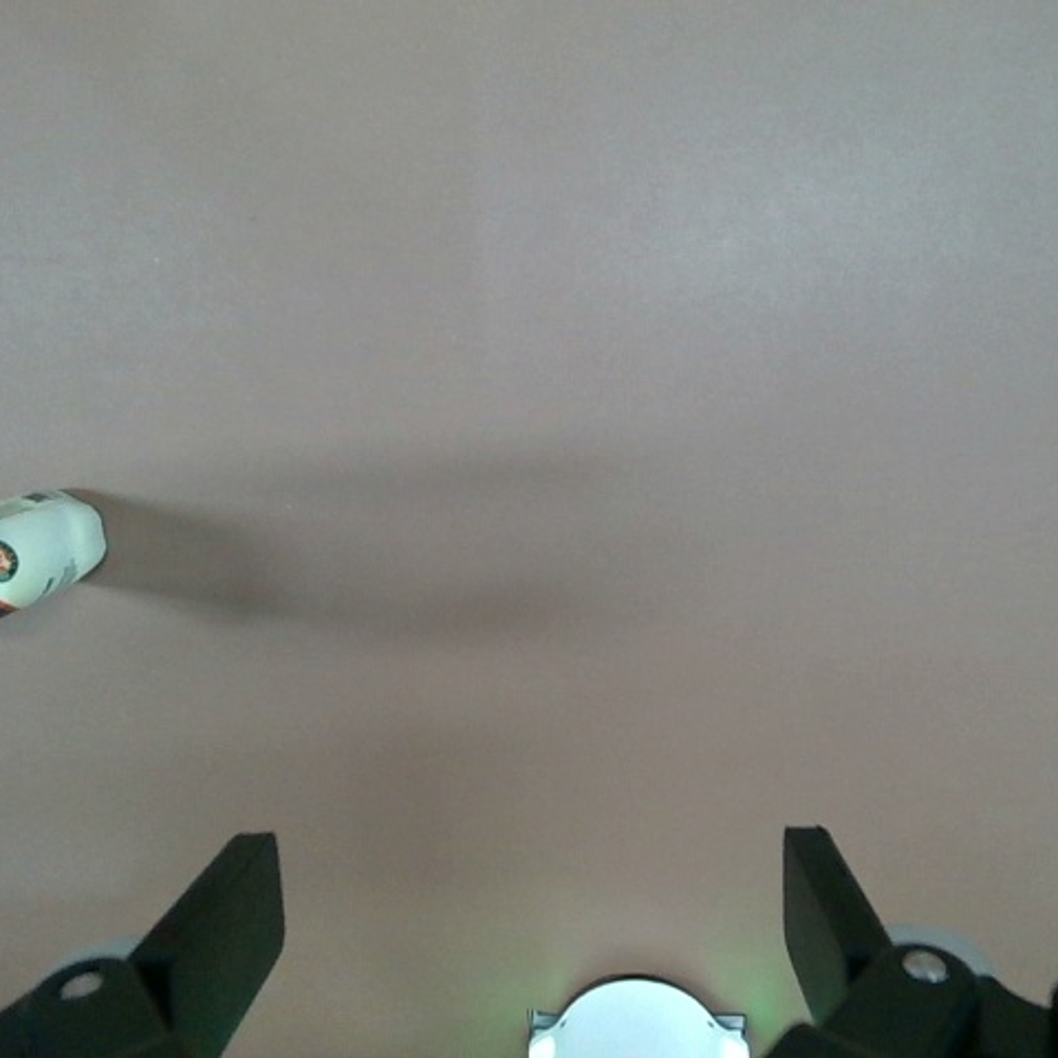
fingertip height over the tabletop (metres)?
0.466 metres.
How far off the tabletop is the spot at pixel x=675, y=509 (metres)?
0.000 metres.
